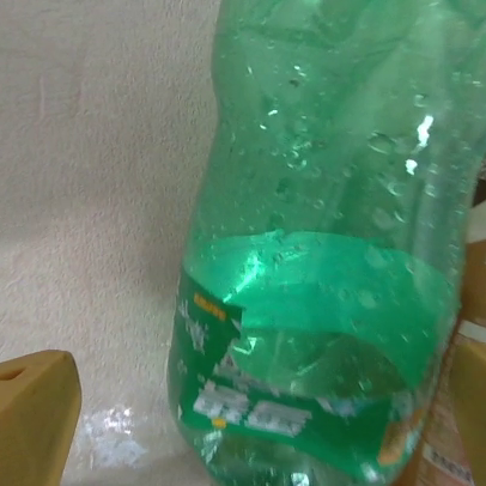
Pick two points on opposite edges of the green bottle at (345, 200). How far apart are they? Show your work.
True size: about 5.1 cm
Endpoints: (203, 180), (466, 218)
Size in the image = sqrt((466 - 203)^2 + (218 - 180)^2) = 266 px
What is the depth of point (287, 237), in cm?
8.2
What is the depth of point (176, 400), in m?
0.10
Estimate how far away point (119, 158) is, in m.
0.13
